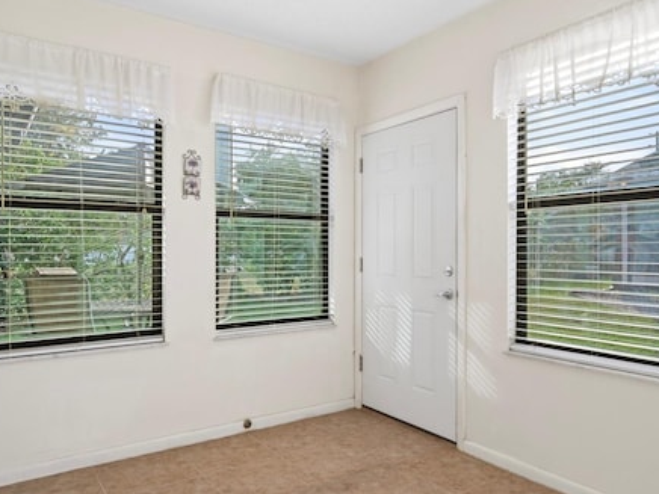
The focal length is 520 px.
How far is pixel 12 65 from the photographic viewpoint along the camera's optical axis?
2818 millimetres

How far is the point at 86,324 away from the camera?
3.09 m

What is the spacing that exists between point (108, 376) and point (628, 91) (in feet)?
10.4

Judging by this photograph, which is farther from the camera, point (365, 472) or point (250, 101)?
point (250, 101)

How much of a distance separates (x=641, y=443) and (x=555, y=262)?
95cm

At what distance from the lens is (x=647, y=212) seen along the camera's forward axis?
7.78ft

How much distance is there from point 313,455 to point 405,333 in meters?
1.07

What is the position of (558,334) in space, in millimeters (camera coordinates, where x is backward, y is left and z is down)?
(-2753, -1218, 467)

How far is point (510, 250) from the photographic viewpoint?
2.97 meters

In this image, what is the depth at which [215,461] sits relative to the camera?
307cm

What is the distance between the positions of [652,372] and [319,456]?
1853 mm

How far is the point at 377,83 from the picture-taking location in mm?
3990

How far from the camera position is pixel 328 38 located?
364 cm

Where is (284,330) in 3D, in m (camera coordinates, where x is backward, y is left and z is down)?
(-3.79, 0.32, 0.60)

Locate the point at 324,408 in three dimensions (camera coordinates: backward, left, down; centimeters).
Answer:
(-393, 4, 122)

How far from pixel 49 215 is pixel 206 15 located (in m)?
1.53

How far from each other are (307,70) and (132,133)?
54.1 inches

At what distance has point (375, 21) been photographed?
339cm

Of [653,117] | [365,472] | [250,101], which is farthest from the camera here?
[250,101]

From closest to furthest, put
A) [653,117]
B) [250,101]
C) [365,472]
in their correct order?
[653,117], [365,472], [250,101]

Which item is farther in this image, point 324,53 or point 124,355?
point 324,53

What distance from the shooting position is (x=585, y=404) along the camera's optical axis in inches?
101

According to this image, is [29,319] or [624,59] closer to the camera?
[624,59]
